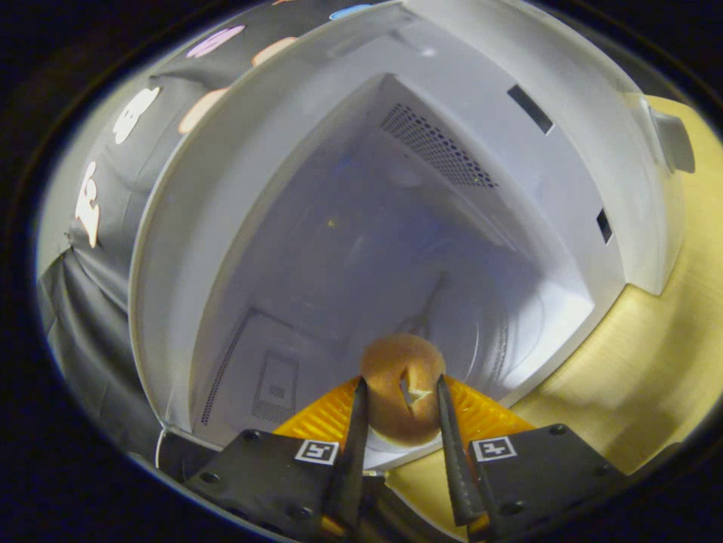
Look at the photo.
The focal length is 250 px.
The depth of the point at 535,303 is 0.140 m.
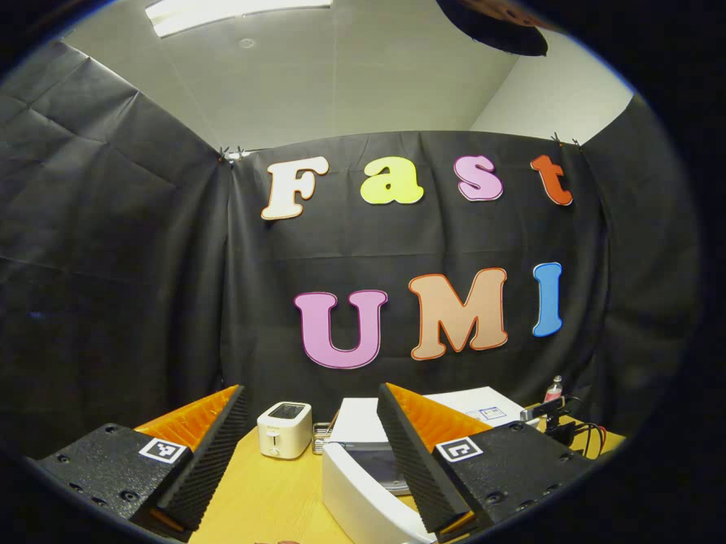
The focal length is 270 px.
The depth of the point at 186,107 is 1.369 m.
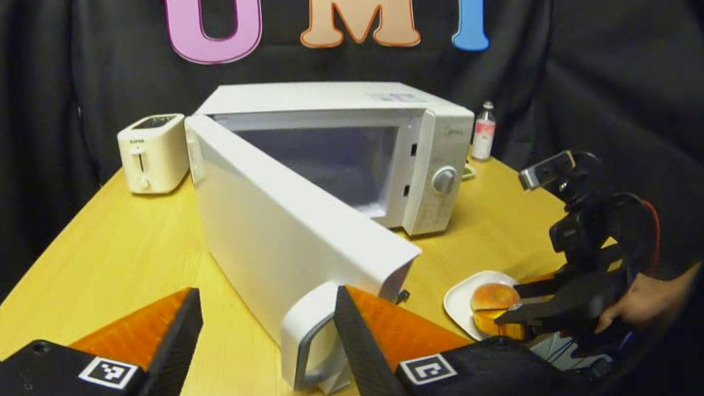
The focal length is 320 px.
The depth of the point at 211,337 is 0.305 m.
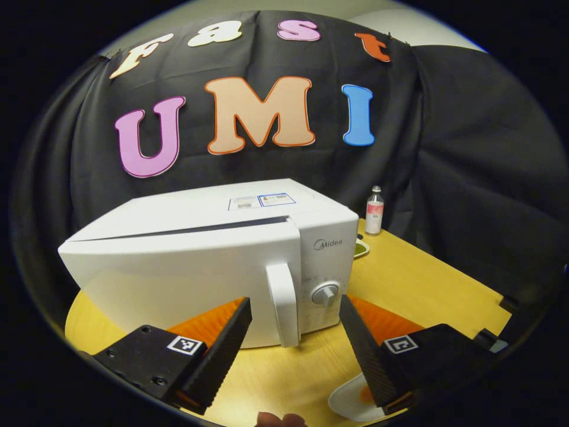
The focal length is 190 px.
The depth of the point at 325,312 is 0.235 m.
